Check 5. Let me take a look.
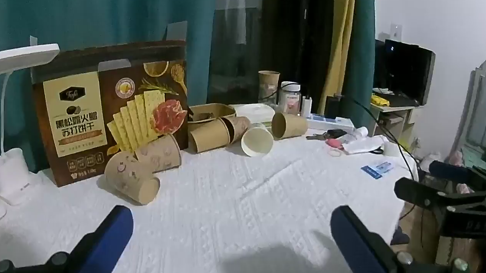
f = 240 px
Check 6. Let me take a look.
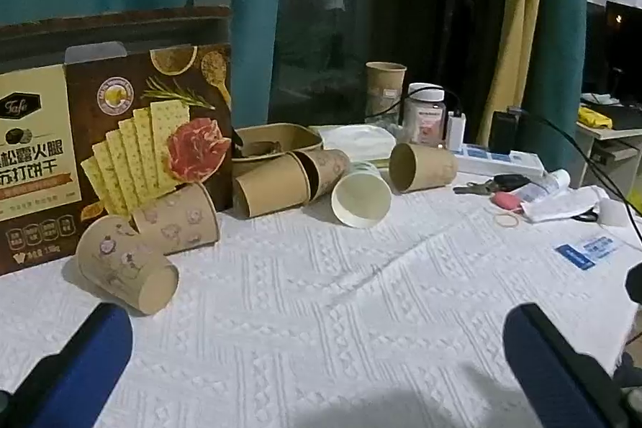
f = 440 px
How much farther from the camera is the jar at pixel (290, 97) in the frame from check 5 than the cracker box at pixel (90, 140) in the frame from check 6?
0.342 meters
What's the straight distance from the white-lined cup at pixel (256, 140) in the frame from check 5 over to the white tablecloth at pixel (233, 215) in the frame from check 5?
0.220 meters
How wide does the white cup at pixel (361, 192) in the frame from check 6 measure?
0.075 meters
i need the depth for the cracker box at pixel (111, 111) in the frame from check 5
0.422 meters
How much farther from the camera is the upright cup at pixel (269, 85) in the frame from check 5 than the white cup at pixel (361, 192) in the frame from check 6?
0.240 meters
